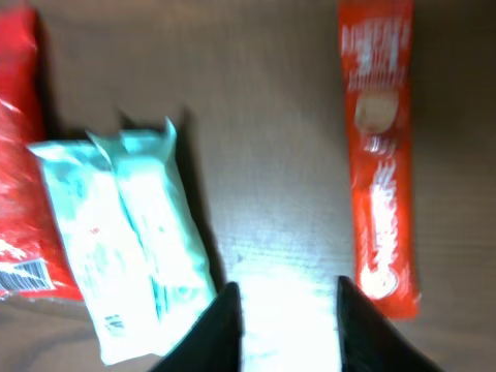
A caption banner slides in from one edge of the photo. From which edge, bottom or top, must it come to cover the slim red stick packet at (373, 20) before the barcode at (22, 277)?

top

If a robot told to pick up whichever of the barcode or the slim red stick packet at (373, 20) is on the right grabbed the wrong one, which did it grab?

the barcode

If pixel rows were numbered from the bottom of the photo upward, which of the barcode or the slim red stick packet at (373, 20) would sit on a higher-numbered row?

the slim red stick packet

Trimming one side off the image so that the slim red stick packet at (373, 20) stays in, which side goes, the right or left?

left

